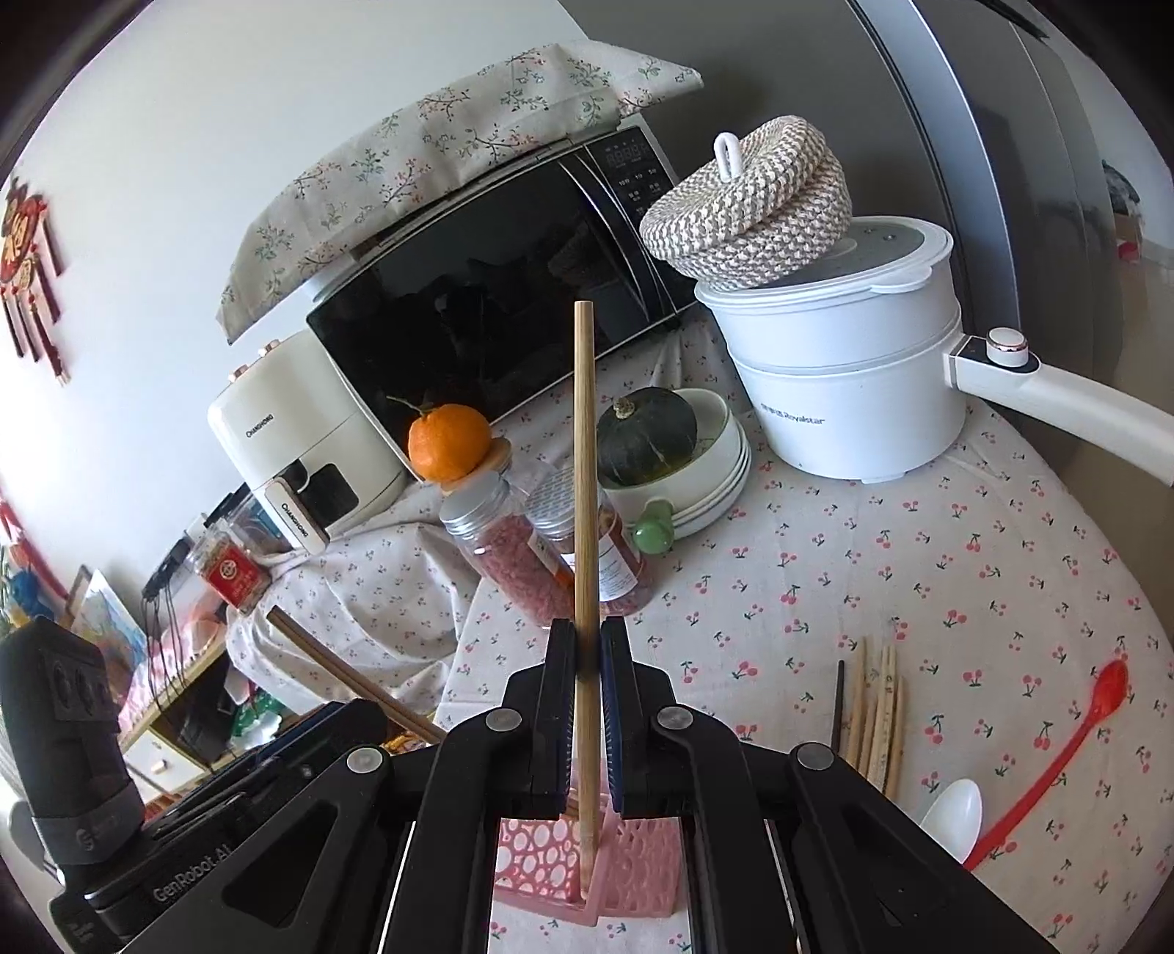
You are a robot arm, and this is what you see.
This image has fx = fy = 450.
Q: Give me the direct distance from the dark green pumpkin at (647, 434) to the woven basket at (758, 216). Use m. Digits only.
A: 0.201
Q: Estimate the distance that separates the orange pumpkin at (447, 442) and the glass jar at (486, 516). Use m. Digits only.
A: 0.113
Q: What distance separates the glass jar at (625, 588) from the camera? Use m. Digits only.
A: 0.351
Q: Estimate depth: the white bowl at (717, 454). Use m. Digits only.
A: 0.355
